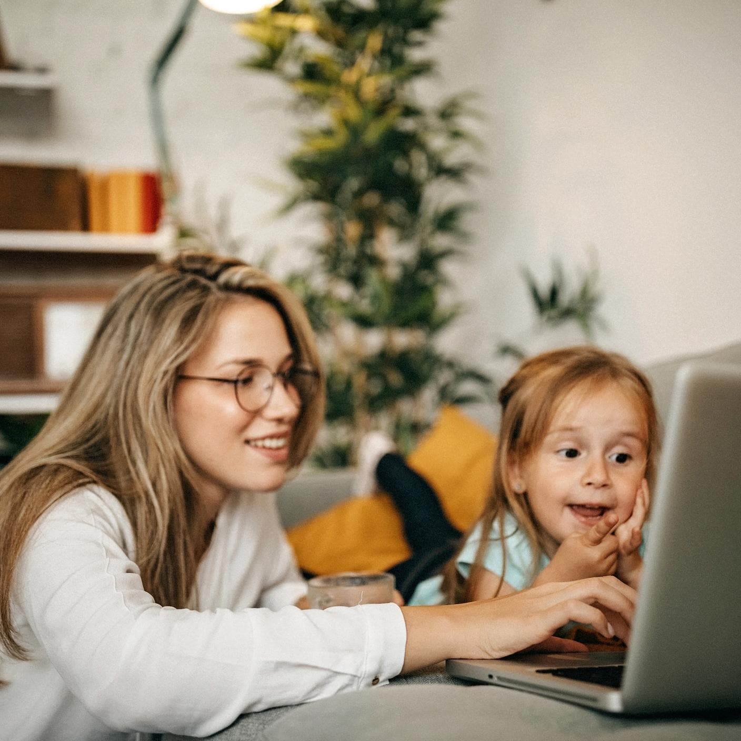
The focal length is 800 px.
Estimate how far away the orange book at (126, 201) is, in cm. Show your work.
Edge pixels: (124, 170), (124, 233)
Physical size ≈ 23.3 cm
Apparent size = 233 − 170 = 63 px
Distance = focal length × physical size / apparent size = 800 × 23.3 / 63 = 295.9 cm
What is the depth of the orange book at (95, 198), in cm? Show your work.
Edge pixels: (96, 171), (98, 232)
Physical size ≈ 22.8 cm
Apparent size = √((98 − 96)² + (232 − 171)²) = 61 px
Distance = focal length × physical size / apparent size = 800 × 22.8 / 61 = 299.0 cm
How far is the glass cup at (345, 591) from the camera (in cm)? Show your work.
Edge pixels: (307, 593), (395, 585)
Physical size ≈ 10.9 cm
Apparent size = √((395 − 307)² + (593 − 585)²) = 88 px
Distance = focal length × physical size / apparent size = 800 × 10.9 / 88 = 99.1 cm
